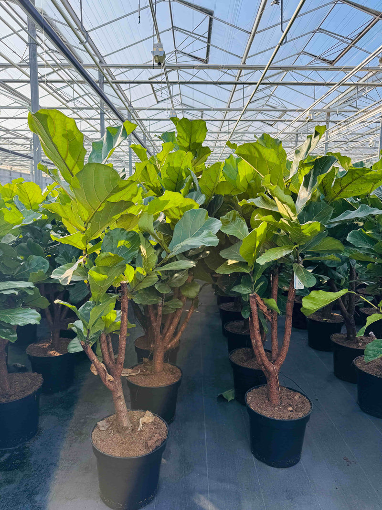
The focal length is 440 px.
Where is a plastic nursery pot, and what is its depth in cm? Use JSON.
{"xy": [277, 437], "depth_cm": 225.7}
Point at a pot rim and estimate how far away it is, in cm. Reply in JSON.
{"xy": [137, 456], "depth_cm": 194.9}
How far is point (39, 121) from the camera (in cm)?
130.2
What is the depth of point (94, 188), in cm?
139.2
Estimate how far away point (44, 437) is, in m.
2.554
